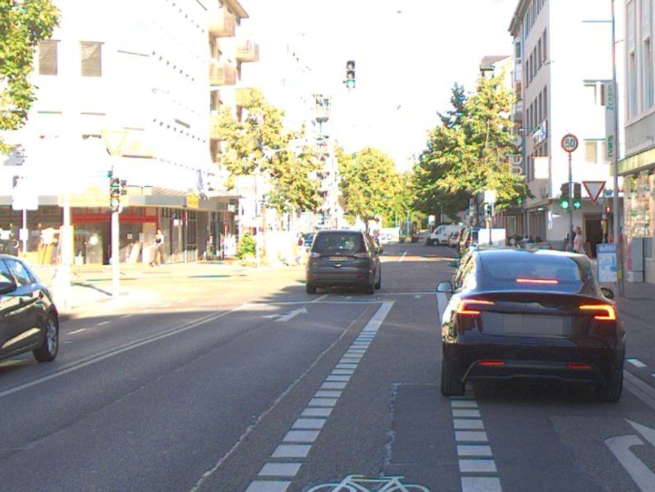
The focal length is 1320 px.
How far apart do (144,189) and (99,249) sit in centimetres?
327

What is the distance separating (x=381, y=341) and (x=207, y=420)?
9.38 m

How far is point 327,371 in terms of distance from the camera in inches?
625

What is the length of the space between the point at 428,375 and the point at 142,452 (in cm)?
615

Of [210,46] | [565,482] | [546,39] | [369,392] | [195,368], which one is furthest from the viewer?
[210,46]

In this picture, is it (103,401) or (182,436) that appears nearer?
(182,436)

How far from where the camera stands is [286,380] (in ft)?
49.5

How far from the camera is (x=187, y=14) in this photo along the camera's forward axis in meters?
73.0

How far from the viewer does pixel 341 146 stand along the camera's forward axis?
66.3 meters

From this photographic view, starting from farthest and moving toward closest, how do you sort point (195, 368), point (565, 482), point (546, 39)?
point (546, 39) > point (195, 368) > point (565, 482)

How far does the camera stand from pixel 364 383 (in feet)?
47.7

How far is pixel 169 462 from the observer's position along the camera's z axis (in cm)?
961

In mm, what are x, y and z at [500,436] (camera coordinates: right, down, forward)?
(1409, 1476, 10657)

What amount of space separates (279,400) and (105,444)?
300 cm

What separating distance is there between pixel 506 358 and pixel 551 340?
45 cm

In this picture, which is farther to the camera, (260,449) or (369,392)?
(369,392)

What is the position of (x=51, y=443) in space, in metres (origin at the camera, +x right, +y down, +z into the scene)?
(-2.10, 1.45, 10.53)

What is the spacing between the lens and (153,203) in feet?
198

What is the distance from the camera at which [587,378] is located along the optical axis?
472 inches

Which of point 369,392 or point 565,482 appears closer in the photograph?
point 565,482

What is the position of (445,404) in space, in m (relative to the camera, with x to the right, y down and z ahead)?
(1.14, 1.46, 12.71)

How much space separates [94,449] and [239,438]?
111 cm

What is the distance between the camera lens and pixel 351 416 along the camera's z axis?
39.0ft
